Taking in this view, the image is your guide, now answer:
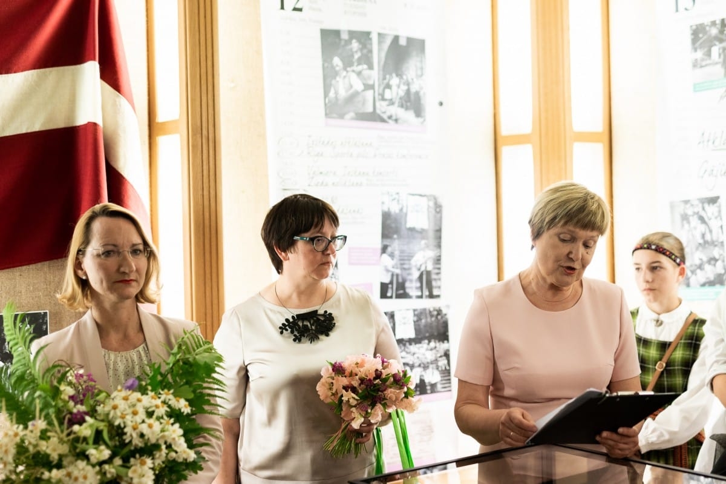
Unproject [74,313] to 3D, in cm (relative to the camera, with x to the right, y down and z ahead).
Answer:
(-129, 32, 340)

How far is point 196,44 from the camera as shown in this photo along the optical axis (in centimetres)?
378

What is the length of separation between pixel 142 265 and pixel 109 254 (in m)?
0.11

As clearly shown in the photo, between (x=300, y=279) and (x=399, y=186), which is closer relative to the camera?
(x=300, y=279)

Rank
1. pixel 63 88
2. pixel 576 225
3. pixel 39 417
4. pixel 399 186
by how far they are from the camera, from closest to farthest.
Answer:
pixel 39 417 < pixel 576 225 < pixel 63 88 < pixel 399 186

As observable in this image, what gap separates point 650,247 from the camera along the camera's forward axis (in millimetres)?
4039

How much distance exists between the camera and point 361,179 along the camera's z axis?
4340mm

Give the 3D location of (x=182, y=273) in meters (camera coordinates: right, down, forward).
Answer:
(-0.92, 0.16, 3.88)

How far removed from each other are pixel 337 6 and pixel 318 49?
288 mm

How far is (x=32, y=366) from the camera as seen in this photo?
188 centimetres

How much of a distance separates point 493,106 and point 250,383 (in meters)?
2.70

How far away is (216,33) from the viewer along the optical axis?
3822 mm

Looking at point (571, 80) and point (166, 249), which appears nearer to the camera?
point (166, 249)

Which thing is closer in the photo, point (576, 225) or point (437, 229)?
point (576, 225)

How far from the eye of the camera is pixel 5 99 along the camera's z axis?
326 centimetres

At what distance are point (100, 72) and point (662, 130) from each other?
10.7ft

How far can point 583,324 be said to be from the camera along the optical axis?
110 inches

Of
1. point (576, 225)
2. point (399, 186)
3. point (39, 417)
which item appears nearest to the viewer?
point (39, 417)

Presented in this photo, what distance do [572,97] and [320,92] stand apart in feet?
5.34

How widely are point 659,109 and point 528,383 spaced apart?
2.67m

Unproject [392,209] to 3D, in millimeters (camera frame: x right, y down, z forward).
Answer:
(174, -190, 4438)

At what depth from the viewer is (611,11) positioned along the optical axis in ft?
15.8

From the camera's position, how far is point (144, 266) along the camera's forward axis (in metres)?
2.62
